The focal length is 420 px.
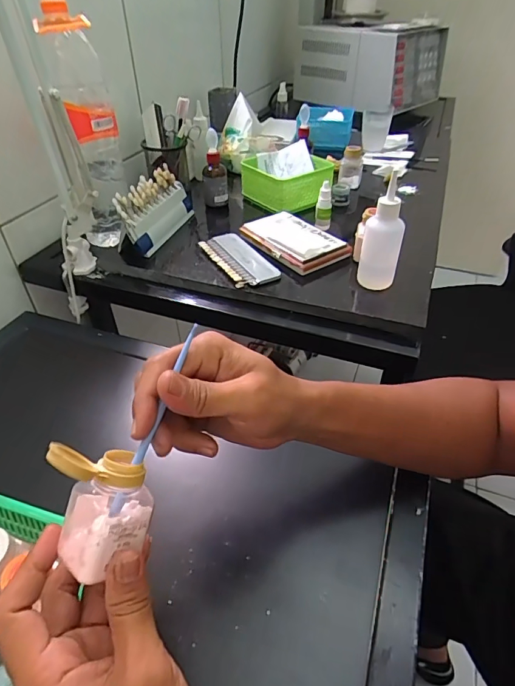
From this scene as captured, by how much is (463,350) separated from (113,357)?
846 millimetres

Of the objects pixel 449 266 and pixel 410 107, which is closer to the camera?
pixel 410 107

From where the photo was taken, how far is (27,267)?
26.77 inches

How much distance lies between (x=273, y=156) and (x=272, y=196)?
118 millimetres

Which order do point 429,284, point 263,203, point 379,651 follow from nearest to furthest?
point 379,651
point 429,284
point 263,203

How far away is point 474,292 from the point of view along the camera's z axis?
1170mm

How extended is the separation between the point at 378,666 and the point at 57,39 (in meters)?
0.771

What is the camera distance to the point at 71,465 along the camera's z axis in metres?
0.229

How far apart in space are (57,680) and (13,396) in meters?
0.405

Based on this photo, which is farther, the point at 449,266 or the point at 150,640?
the point at 449,266

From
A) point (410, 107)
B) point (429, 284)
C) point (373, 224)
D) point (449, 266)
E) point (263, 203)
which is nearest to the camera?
point (373, 224)

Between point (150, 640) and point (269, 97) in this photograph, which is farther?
point (269, 97)

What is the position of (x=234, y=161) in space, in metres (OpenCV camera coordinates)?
(-0.050, -0.390, 0.900)

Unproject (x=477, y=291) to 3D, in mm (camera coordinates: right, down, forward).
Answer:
(620, -147, 1184)

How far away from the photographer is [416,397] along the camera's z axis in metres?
0.396

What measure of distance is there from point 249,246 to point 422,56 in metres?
1.159

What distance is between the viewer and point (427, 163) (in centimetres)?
95.0

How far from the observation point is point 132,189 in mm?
624

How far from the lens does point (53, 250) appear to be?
0.693 meters

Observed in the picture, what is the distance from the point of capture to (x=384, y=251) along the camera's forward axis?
20.77 inches

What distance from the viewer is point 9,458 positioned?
0.534 meters

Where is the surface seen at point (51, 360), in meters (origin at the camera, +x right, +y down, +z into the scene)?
(-0.283, 0.024, 0.578)

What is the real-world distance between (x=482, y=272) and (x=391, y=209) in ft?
6.322
